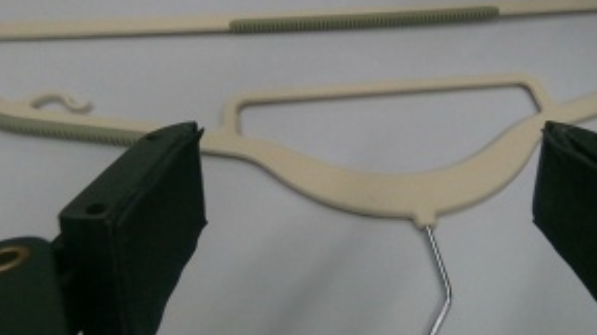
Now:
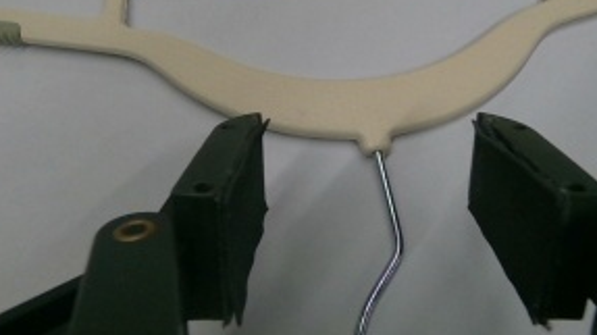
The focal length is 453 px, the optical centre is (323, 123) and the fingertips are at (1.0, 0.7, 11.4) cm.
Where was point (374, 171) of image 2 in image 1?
[425, 241]
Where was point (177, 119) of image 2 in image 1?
[281, 206]
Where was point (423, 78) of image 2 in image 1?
[456, 171]
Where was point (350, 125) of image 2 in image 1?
[407, 207]
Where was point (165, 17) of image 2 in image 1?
[265, 129]
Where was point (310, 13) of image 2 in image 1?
[369, 124]
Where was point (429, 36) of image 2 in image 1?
[457, 140]
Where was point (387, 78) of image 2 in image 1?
[430, 172]
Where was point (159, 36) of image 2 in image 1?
[264, 142]
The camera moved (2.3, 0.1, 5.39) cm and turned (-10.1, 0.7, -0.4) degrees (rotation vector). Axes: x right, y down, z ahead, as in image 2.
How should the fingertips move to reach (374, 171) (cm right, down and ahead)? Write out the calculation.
Same point in image 1: (425, 241)
Lens distortion: small
Without the rotation = (425, 241) rotated by (10.1, -0.7, 0.4) degrees = (416, 159)
Shift in x = 416 - 374 = 42 px
Pixels from centre = 416 - 323 = 93 px
Depth = (focal length × move right - pixels from centre × move ahead) / shift = (453 × 2.3 - 93 × 5.39) / 42 = (1041.9 - 501.27) / 42 = 540.63 / 42 = 12.9 cm
Right of the camera = (x - centre x) × depth / focal length = (374 - 323) × 12.9 / 453 = 1.5 cm
Down from the camera = (y - centre y) × depth / focal length = (171 - 123) × 12.9 / 453 = 1.4 cm
Offset = (right, down, depth) - fingertips = (1.5, 1.4, 12.9) - (1.0, 0.7, 11.4) = (0.5, 0.7, 1.5) cm
If I closed now, would that point be between the fingertips? maybe
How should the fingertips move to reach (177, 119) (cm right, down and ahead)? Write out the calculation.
Same point in image 1: (281, 206)
Lens distortion: small
Without the rotation = (281, 206) rotated by (10.1, -0.7, 0.4) degrees = (276, 125)
Shift in x = 276 - 177 = 99 px
Pixels from centre = 276 - 323 = -47 px
Depth = (focal length × move right - pixels from centre × move ahead) / shift = (453 × 2.3 - (-47) × 5.39) / 99 = (1041.9 - (-253.33)) / 99 = 1295.23 / 99 = 13.1 cm
Right of the camera = (x - centre x) × depth / focal length = (177 - 323) × 13.1 / 453 = -4.2 cm
Down from the camera = (y - centre y) × depth / focal length = (119 - 123) × 13.1 / 453 = -0.1 cm
Offset = (right, down, depth) - fingertips = (-4.2, -0.1, 13.1) - (1.0, 0.7, 11.4) = (-5.2, -0.8, 1.7) cm
If I closed now, would that point be between the fingertips? no
